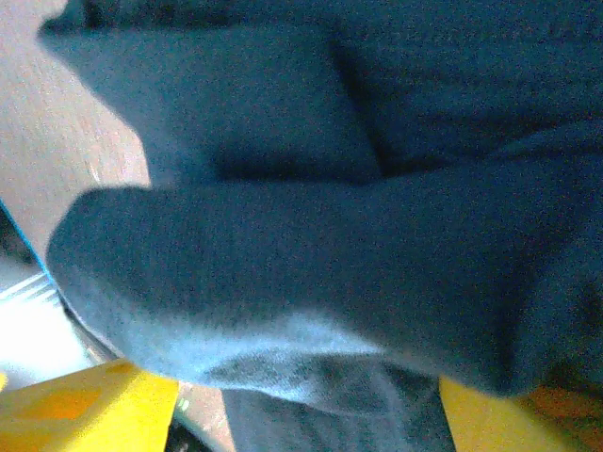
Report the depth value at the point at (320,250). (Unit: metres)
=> Roughly 0.068 metres.
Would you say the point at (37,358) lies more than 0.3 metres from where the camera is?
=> Yes
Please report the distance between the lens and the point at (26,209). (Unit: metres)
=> It's roughly 0.376 metres from the lens.
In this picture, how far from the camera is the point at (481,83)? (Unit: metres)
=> I'd estimate 0.063 metres.
